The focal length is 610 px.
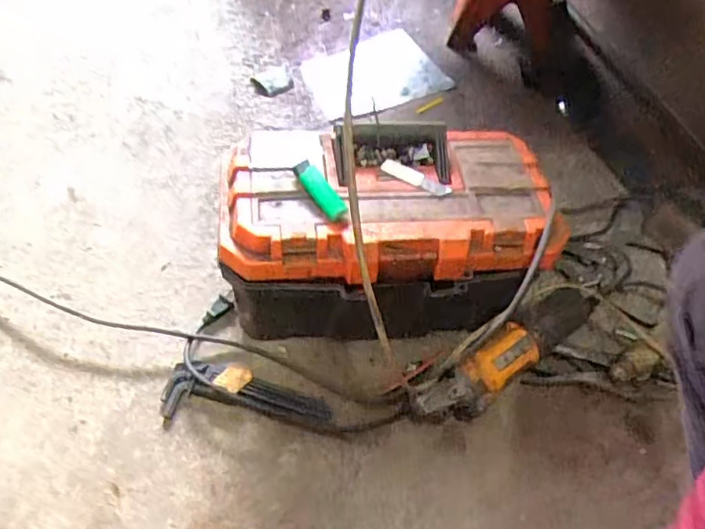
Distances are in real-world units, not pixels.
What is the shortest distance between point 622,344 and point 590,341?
5.6 centimetres

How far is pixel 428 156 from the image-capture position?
716 millimetres

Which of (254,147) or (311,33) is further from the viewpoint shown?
(311,33)

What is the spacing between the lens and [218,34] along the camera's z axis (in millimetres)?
1269

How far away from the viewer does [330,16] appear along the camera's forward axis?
1.358m

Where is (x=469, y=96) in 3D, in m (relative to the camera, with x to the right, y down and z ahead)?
(0.210, -0.302, 1.095)

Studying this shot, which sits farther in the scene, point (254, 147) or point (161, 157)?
point (161, 157)

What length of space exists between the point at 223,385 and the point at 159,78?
2.185ft

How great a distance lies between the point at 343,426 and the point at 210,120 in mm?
611

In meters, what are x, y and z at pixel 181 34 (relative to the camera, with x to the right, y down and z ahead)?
(-0.351, -0.474, 1.252)

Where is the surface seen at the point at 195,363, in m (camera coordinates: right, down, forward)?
(-0.195, 0.122, 0.755)

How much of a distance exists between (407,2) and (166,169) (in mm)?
752

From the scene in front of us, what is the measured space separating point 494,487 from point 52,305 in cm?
59.9

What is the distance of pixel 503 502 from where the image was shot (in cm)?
70.3

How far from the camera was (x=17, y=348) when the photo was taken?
0.766m

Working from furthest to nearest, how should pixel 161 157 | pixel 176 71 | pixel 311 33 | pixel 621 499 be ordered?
pixel 311 33
pixel 176 71
pixel 161 157
pixel 621 499

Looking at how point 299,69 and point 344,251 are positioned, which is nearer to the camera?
point 344,251

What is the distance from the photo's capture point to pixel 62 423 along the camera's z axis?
70.5cm

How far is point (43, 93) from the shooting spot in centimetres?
110.0

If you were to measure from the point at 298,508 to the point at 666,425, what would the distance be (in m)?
0.464

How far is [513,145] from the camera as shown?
757 mm

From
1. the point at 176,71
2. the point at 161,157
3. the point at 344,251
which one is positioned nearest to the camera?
the point at 344,251

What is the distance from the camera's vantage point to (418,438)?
731mm
